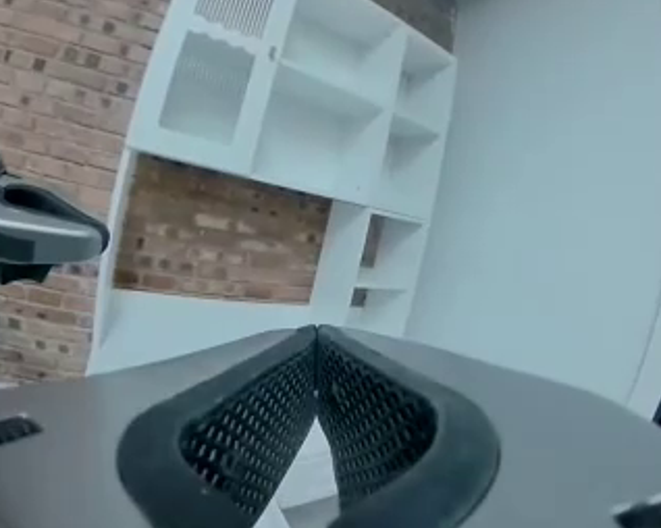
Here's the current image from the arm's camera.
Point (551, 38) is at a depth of 36.8 in.
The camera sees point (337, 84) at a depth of 32.3 in.
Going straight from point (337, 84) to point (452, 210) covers 32.7 in.
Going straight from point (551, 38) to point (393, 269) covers 46.9 in.
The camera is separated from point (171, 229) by 39.0 in.
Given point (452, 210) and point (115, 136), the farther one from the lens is point (452, 210).
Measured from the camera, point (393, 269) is 49.4 in away.
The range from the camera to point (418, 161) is 45.7 in.
